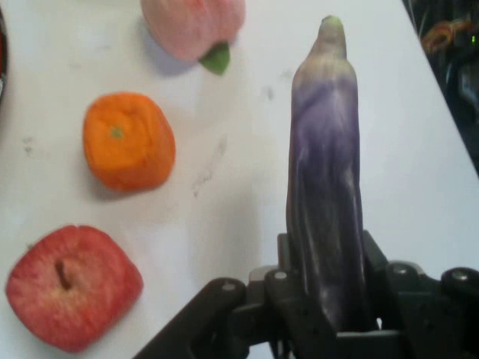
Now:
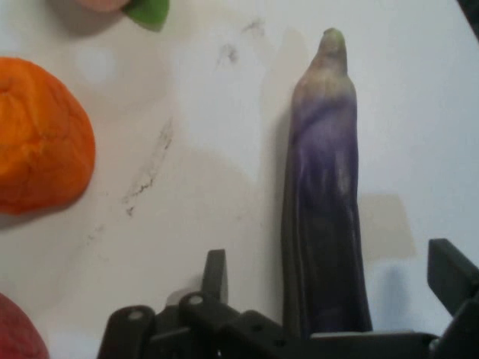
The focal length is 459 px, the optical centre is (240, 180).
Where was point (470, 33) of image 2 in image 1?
[436, 89]
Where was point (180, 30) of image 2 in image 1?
[236, 76]
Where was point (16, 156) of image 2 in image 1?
[138, 154]
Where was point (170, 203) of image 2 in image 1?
[222, 191]
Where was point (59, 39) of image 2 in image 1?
[155, 77]
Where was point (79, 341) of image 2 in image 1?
[160, 275]
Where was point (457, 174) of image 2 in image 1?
[418, 186]
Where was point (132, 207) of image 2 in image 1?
[197, 192]
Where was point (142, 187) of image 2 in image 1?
[204, 179]
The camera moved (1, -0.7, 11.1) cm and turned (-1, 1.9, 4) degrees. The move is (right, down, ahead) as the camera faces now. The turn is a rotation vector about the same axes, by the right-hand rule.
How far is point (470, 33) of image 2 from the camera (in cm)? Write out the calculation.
Match in image 1: (436, 89)
Lens distortion: small
Without the rotation = (436, 89) rotated by (1, -1.9, -4) degrees = (412, 69)
Disparity in x = 412 − 470 = -58 px
Pixels from centre = 412 − 240 = 172 px
Depth = (focal length × move right − pixels from centre × move ahead) / disparity = (459 × 1 − 172 × 11.1) / (-58) = (459 − 1909.2) / (-58) = -1450.2 / (-58) = 25.0 cm
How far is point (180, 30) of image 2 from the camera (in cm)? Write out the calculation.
Match in image 1: (236, 76)
Lens distortion: small
Without the rotation = (236, 76) rotated by (1, -1.9, -4) degrees = (213, 68)
Disparity in y = 68 − 30 = 38 px
Pixels from centre = 68 − 180 = -112 px
Depth = (focal length × move down − pixels from centre × move ahead) / disparity = (459 × (-0.7) − (-112) × 11.1) / 38 = (-321.3 − (-1243.2)) / 38 = 921.9 / 38 = 24.3 cm
